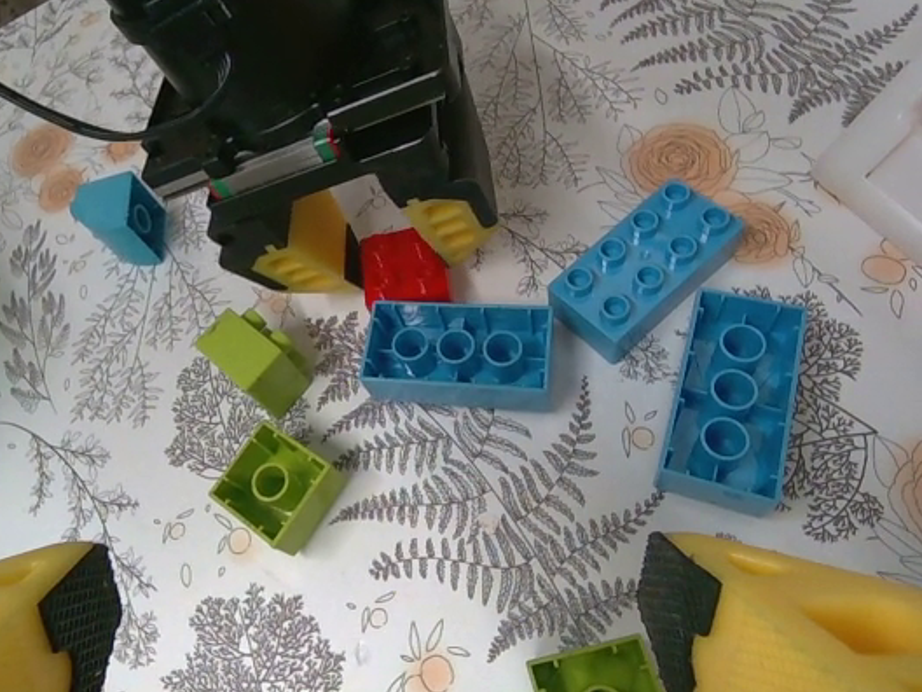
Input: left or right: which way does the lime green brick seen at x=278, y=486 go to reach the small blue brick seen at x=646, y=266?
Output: right
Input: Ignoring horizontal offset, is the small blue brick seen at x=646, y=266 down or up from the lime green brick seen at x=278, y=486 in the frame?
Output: up
